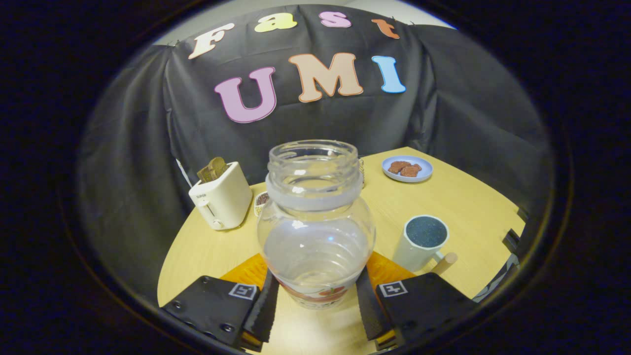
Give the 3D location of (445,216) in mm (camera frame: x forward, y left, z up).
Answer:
(310, -318, -93)

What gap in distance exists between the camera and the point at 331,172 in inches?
2.63

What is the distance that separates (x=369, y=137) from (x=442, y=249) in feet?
2.349

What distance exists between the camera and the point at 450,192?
383 mm

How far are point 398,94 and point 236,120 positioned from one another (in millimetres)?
865

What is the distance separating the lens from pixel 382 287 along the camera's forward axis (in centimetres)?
6.6

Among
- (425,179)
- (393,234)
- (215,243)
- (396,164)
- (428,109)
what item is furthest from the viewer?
(428,109)

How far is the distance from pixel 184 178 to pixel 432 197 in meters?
1.117

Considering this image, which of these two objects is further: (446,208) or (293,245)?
(446,208)

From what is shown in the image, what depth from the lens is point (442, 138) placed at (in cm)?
85.3

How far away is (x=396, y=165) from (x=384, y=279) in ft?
1.862

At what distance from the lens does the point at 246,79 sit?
0.535 m

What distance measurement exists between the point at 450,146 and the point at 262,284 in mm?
1256

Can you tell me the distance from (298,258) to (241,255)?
0.338m

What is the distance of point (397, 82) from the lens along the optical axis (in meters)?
0.661

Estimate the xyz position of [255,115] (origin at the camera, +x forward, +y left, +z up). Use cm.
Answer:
(63.8, 29.8, 36.4)

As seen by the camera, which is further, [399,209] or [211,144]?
[211,144]

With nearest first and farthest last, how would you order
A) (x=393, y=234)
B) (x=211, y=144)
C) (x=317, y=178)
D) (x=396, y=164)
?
(x=317, y=178) < (x=393, y=234) < (x=396, y=164) < (x=211, y=144)

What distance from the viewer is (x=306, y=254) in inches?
2.91

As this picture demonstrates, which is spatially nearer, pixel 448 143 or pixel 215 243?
pixel 215 243

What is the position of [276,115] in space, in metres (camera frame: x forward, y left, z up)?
(0.659, 0.199, 0.362)

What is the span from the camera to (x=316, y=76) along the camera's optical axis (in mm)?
595

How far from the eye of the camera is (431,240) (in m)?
0.216
